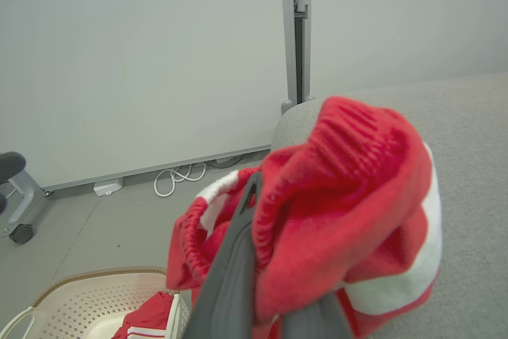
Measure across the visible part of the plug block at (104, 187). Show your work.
Physical span ≈ 10.1 cm
Edge pixels: (94, 190), (122, 184)
Span in pixels = √((122 − 94)² + (190 − 184)²) = 29 px
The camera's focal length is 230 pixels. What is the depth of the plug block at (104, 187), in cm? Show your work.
Distance = focal length × physical span / span in pixels = 230 × 10.1 / 29 = 80.1 cm
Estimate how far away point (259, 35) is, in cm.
62.2
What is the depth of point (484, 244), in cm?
19.0
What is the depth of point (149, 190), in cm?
84.0
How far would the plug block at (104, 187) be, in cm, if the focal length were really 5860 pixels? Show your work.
Distance = focal length × physical span / span in pixels = 5860 × 10.1 / 29 = 2040.9 cm
